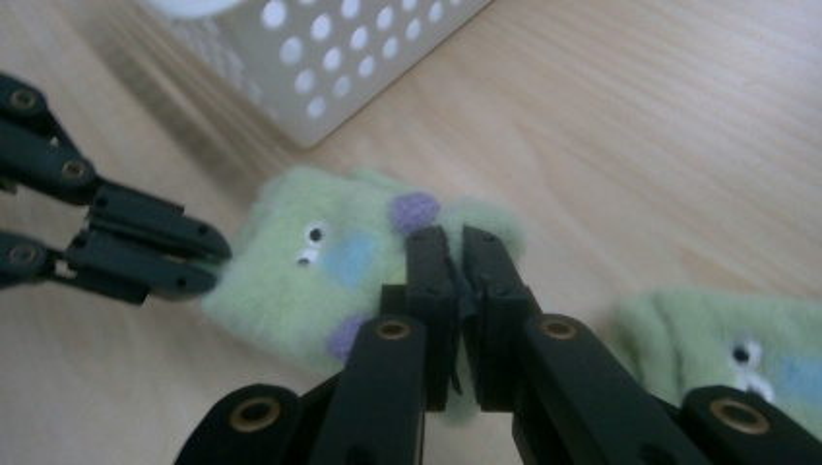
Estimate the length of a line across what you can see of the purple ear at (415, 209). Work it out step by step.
True span ≈ 1.2 cm
Edge pixels: (392, 220), (435, 201)
Span in the image = sqrt((435 - 392)^2 + (220 - 201)^2) = 47 px
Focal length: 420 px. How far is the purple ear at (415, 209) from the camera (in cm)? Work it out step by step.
Depth = focal length * true span / span in the image = 420 * 1.2 / 47 = 10.7 cm
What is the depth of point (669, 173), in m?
0.169
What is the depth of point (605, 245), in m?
0.160
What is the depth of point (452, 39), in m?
0.217
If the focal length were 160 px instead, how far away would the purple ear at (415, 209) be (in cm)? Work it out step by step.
Depth = focal length * true span / span in the image = 160 * 1.2 / 47 = 4.1 cm
